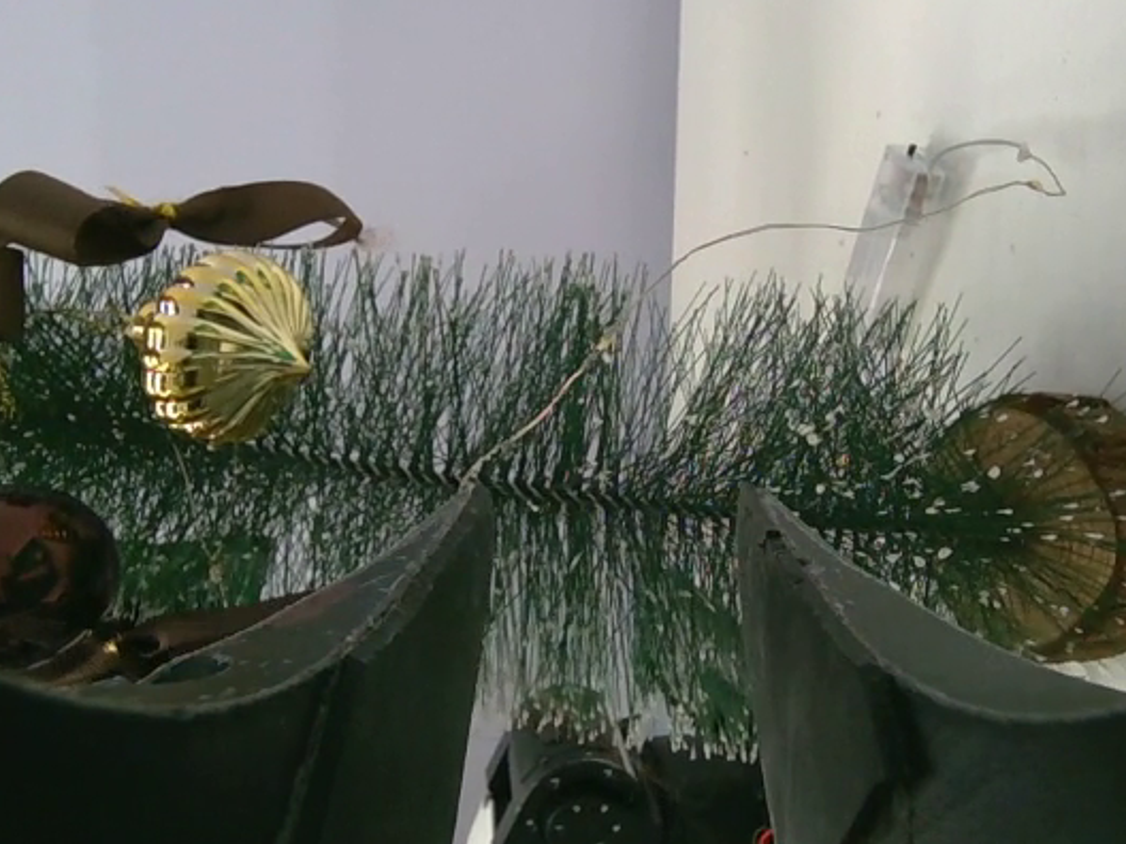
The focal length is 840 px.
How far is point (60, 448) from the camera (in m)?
0.206
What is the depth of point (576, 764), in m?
0.399
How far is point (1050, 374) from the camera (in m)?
0.260
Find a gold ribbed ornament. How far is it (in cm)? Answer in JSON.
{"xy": [222, 342], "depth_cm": 16.1}
